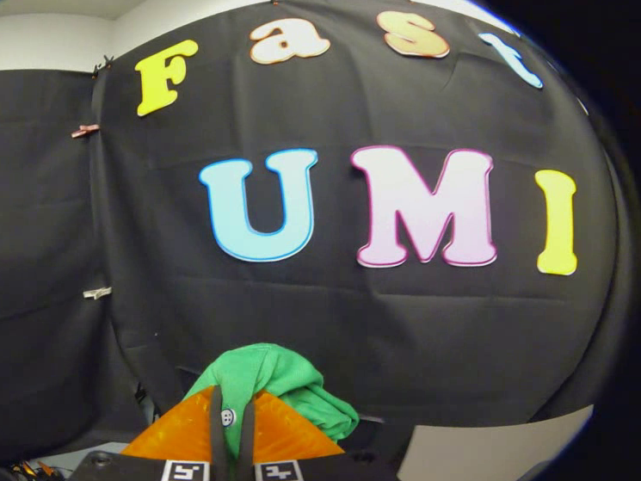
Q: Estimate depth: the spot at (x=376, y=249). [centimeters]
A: 67.9 centimeters
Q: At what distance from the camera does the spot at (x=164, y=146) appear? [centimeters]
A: 75.9 centimeters
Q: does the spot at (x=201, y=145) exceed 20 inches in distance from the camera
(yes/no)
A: yes
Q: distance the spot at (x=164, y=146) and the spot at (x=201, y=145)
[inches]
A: 5.9 inches
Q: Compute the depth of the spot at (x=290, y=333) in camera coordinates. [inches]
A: 29.1 inches
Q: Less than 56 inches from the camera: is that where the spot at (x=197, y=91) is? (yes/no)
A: yes
